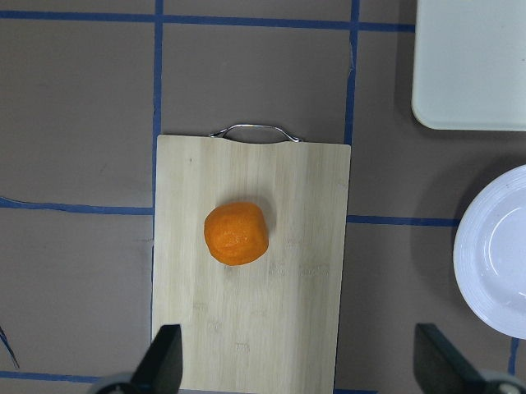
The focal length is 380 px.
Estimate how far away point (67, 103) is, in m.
0.480
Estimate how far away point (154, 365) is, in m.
0.117
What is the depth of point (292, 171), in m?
0.477
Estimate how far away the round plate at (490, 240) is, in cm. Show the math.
True size ≈ 17.9 cm
Edge pixels: (489, 183), (489, 325)
Size in the image = 325 − 183 = 142 px
Depth = focal length × true size ÷ size in the image = 380 × 17.9 ÷ 142 = 47.9 cm
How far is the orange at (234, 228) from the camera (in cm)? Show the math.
True size ≈ 7.2 cm
Edge pixels: (228, 203), (243, 264)
Size in the image = √((243 − 228)² + (264 − 203)²) = 63 px
Depth = focal length × true size ÷ size in the image = 380 × 7.2 ÷ 63 = 43.4 cm
